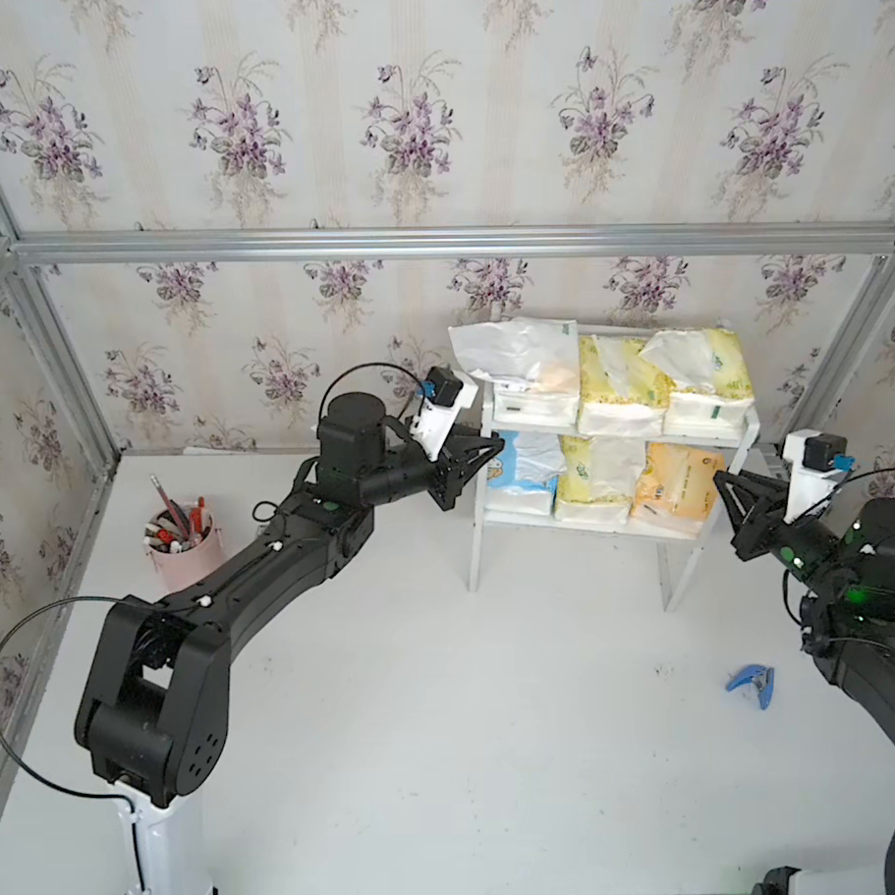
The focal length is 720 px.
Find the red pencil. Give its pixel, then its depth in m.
(173, 505), 0.994 m
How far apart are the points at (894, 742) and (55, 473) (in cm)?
111.3
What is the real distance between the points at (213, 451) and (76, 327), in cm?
28.7
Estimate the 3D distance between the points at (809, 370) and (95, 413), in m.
1.155
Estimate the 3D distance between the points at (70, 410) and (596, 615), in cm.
87.7
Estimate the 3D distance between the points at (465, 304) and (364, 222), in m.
0.192
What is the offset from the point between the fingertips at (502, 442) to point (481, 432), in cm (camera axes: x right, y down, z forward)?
-2.5, -0.9, -2.0
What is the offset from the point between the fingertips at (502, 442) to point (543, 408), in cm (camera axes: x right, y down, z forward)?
3.8, -3.1, -5.7
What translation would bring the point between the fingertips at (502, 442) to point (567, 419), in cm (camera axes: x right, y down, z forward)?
6.5, -2.1, -4.7
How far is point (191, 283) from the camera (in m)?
1.024
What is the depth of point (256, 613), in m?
0.577
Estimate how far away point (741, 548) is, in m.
0.760
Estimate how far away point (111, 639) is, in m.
0.512
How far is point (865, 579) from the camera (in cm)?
65.1
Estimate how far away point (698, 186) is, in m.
0.945
